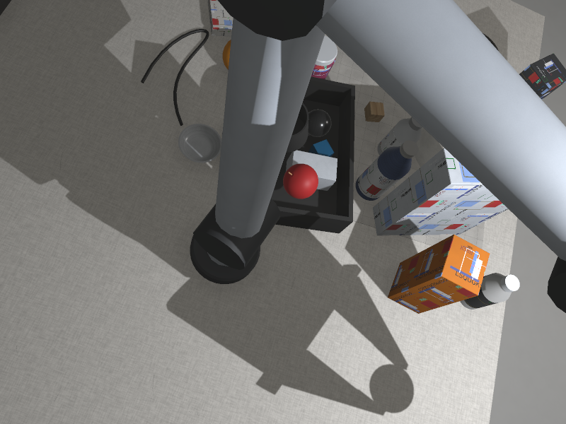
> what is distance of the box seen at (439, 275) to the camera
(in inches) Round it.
32
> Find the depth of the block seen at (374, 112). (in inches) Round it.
43
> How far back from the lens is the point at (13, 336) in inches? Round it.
32
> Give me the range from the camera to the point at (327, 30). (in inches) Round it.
13
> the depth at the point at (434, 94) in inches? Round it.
14
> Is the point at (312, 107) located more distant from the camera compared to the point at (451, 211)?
yes
